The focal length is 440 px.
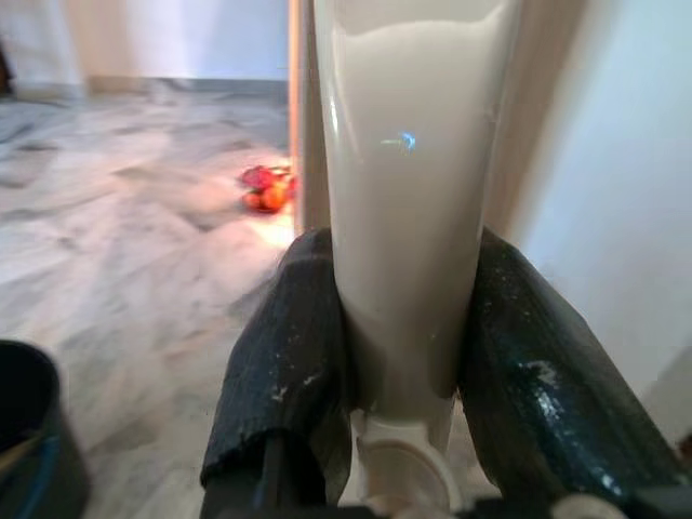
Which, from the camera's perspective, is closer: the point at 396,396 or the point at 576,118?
the point at 396,396

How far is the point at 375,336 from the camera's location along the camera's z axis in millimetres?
64

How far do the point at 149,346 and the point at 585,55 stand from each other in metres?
1.09

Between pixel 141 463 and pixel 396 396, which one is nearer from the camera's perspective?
pixel 396 396

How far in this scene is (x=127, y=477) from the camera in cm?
80.5

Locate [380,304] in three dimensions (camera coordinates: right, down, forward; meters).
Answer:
(0.005, 0.007, 0.061)

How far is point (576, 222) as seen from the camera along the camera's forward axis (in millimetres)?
768

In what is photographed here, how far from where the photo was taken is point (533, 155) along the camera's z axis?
0.86 m

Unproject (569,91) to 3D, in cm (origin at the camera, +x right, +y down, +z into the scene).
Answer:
(40.7, -29.7, 80.3)

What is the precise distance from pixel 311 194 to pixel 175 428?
541mm

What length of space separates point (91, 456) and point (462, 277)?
38.96 inches

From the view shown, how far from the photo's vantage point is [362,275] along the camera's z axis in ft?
0.20

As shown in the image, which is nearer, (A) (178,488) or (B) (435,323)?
(B) (435,323)

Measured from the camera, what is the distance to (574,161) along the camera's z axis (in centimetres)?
78.3

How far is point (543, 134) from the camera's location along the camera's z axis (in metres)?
0.84

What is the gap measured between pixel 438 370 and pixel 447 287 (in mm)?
15

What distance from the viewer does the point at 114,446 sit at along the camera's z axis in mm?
843

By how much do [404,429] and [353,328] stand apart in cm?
2.0

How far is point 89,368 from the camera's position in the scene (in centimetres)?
97.7

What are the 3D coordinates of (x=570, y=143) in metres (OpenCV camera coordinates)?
(0.405, -0.201, 0.796)
